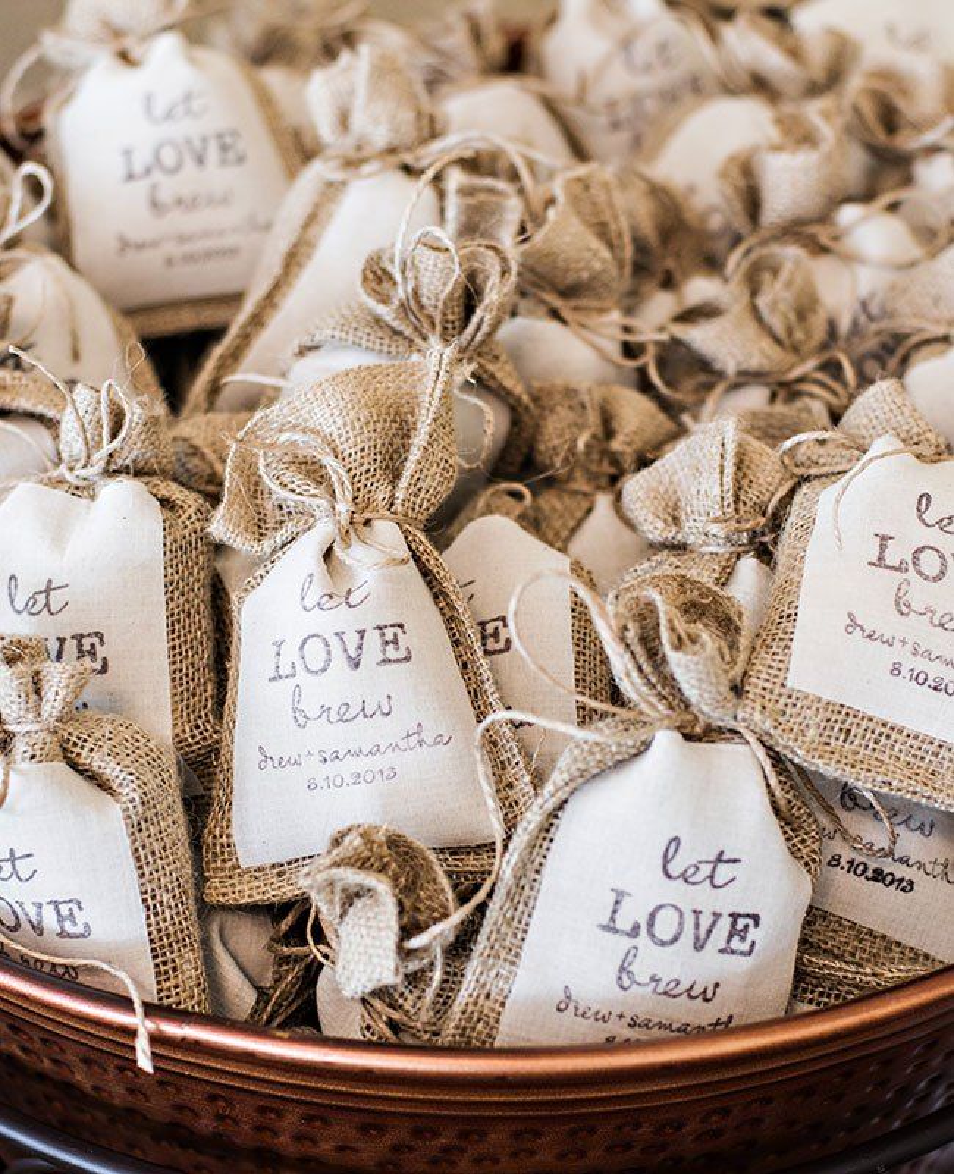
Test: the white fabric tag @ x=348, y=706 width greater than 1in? Yes.
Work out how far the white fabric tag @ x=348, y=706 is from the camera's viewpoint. 16.2in.
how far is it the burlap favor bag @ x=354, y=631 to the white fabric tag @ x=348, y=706 0.6in.
